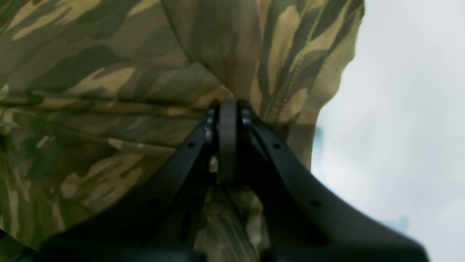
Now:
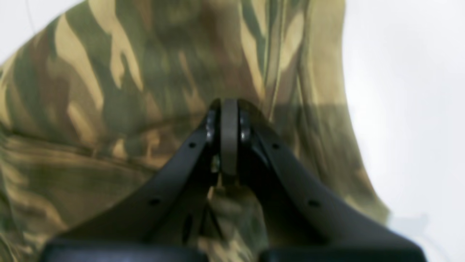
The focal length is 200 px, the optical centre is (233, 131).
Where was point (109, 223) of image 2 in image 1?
on the gripper
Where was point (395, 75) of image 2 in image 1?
[442, 35]
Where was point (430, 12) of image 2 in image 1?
out of view
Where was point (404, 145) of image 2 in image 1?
[421, 110]
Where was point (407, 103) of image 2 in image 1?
[441, 68]
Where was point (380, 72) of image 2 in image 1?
[429, 27]
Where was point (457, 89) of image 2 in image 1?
out of view
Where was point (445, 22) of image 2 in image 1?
out of view
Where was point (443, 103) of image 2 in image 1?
out of view
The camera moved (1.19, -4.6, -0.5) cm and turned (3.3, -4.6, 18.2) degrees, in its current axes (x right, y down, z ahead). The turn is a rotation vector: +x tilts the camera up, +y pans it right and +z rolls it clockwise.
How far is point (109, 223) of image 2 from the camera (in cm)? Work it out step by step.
Same point in image 1: it moves with the camera, so can't triangulate
Estimated depth ≈ 4.9 cm
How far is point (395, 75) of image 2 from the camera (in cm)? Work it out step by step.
Same point in image 1: (442, 35)
Lens distortion: too large to triangulate
Estimated depth ≈ 9.8 cm
